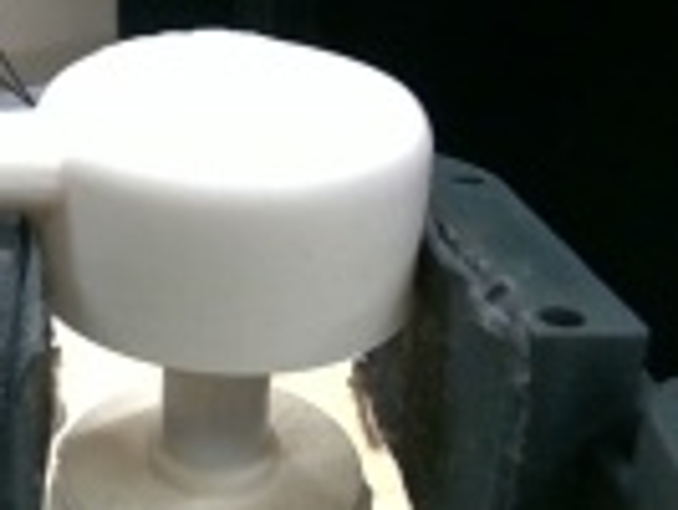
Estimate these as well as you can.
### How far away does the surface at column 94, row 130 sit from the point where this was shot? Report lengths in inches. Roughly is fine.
3

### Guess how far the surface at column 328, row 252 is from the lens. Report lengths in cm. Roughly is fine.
9

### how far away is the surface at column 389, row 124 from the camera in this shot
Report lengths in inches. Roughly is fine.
4

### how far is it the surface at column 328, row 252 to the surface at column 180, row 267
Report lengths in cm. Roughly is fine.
1

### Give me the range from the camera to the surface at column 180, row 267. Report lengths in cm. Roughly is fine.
8

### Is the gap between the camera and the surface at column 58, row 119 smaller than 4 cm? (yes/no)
no

